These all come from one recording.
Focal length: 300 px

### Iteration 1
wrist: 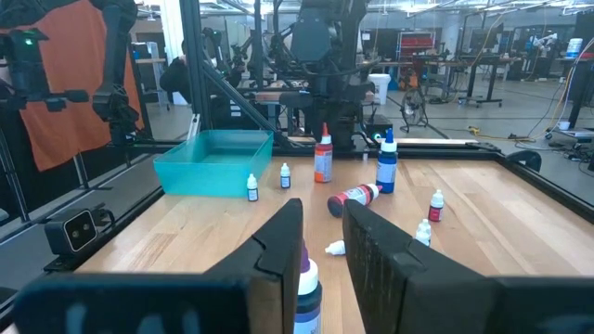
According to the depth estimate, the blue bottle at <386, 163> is 21.3 inches from the camera.
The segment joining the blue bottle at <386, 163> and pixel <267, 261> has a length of 19.9 inches.
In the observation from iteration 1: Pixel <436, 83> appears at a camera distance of 155.7 inches.

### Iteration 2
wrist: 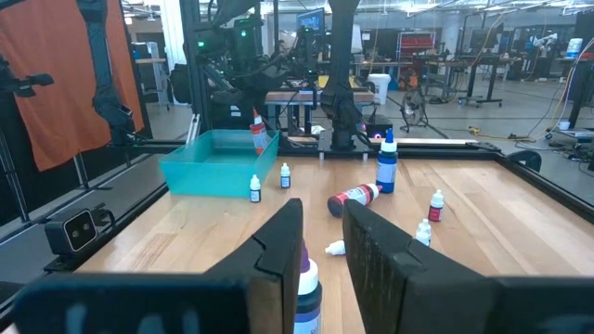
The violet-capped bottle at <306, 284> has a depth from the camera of 8.5 inches.
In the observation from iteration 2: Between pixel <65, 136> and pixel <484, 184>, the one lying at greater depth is pixel <65, 136>.
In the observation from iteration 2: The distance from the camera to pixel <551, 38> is 145.7 inches.

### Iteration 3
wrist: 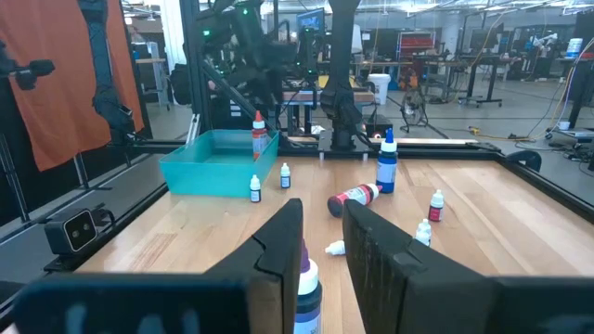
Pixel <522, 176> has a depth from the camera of 24.8 inches.
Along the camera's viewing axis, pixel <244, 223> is 18.7 inches out.
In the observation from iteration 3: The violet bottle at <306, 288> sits 8.4 inches from the camera.
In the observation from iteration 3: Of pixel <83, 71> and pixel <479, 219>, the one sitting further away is pixel <83, 71>.
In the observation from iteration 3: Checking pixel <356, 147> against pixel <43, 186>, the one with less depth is pixel <356, 147>.
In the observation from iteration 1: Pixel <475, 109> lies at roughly 155.3 inches from the camera.
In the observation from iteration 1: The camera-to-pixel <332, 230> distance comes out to 17.8 inches.
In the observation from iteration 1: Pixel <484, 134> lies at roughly 128.1 inches from the camera.
